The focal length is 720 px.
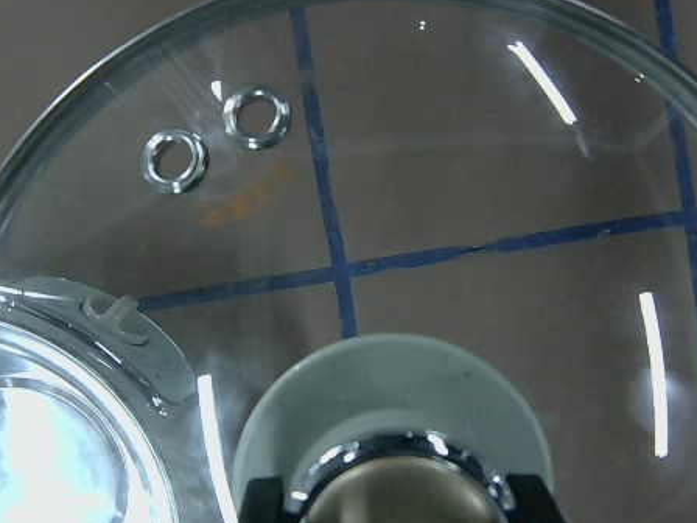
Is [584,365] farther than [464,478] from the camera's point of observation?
Yes

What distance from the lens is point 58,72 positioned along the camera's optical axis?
1.533 feet

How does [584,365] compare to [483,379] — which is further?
[584,365]

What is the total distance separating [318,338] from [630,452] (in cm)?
22.2

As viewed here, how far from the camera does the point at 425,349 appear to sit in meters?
0.16

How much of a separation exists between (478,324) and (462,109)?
0.14 meters

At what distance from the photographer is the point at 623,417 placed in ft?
1.57

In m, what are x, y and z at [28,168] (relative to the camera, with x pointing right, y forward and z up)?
(-0.085, 0.191, 0.025)

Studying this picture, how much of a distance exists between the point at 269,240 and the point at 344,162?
0.229ft

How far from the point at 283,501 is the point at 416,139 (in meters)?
0.34

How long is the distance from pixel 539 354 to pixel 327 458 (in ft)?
1.18

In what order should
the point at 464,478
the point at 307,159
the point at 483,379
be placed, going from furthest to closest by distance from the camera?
the point at 307,159
the point at 483,379
the point at 464,478

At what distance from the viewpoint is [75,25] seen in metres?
0.47

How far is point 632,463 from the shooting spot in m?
0.48

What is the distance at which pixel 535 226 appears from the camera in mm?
474

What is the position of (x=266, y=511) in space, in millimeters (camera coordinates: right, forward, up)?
(-16, 141, -49)

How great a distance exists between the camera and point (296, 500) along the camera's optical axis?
0.14 metres

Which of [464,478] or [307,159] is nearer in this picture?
[464,478]

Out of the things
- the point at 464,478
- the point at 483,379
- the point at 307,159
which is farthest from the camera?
the point at 307,159

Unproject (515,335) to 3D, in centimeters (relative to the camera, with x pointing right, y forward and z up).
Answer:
(11.1, 47.7, -4.9)

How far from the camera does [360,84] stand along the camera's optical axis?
430mm

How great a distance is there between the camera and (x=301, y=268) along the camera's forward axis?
0.47m

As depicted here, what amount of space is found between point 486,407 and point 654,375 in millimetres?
364
